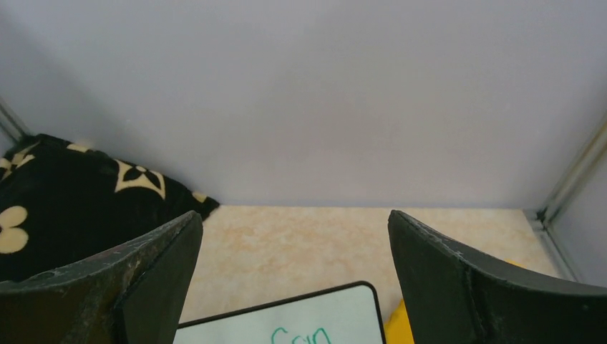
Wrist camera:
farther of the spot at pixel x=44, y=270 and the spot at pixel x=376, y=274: the spot at pixel x=376, y=274
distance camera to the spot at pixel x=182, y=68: 57.4 centimetres
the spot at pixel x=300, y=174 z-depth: 72.6 centimetres
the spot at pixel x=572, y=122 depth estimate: 57.7 centimetres
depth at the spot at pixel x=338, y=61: 54.0 centimetres
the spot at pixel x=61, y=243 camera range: 52.7 centimetres
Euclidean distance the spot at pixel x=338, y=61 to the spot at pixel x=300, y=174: 27.9 centimetres
